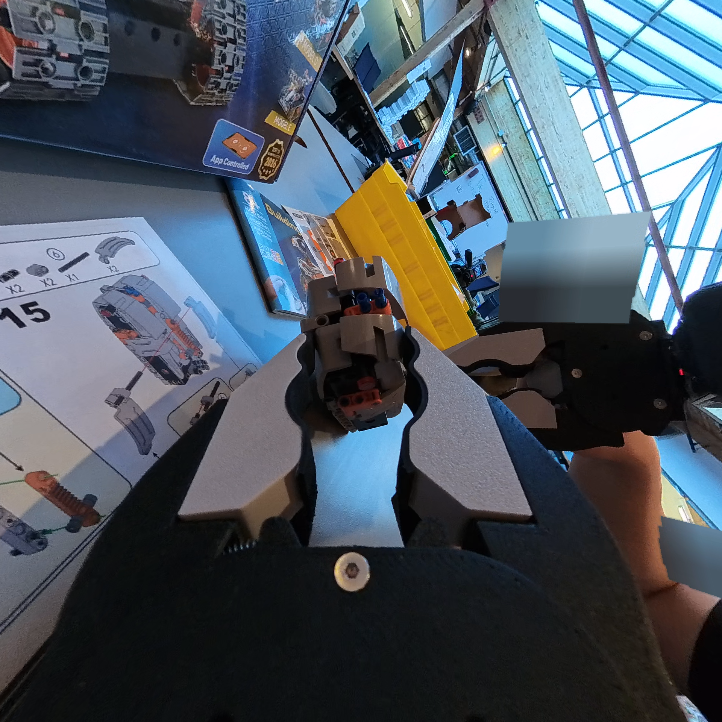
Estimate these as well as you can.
camera depth of the spot at column 679, row 393 (millimetres)	170
depth to the spot at column 405, row 578 (millimetres)	49
farther from viewpoint the spot at column 669, row 622 vs the spot at column 358, row 373	spot at column 669, row 622
the spot at column 507, row 525 z-depth (millimetres)	61
sensor-to-spot at column 407, row 251 distance (millimetres)	444
lens-to-spot at column 455, row 430 distance (millimetres)	81
